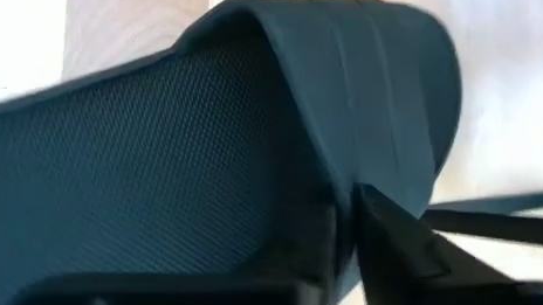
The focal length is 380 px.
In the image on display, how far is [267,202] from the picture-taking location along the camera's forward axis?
0.358ft

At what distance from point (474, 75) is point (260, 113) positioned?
177 mm

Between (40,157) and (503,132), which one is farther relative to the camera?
(503,132)

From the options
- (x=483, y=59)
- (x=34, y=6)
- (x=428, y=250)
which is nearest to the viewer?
(x=428, y=250)

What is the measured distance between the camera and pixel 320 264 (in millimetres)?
62

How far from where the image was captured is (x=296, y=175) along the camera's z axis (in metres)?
0.105

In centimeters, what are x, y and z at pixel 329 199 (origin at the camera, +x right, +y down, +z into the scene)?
(1.5, 1.2, 9.9)

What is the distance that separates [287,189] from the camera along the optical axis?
108 mm

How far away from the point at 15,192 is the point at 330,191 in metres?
0.079

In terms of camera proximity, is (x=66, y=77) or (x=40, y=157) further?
(x=66, y=77)

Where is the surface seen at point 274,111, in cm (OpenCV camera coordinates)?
(0.1, -1.1, 10.6)

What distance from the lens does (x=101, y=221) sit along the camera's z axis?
10.5 cm

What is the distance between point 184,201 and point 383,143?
6.1 cm

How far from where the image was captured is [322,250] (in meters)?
0.067

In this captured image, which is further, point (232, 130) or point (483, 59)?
point (483, 59)

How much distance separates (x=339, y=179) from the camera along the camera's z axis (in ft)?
0.325

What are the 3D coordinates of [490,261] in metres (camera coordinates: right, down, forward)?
(0.129, 0.064, 0.213)

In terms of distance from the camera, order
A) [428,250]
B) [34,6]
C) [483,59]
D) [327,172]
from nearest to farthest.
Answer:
1. [428,250]
2. [327,172]
3. [34,6]
4. [483,59]

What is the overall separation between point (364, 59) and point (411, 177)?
43 millimetres

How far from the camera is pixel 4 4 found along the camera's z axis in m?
0.123

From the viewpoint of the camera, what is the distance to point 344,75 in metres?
0.105

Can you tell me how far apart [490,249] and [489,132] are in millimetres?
71
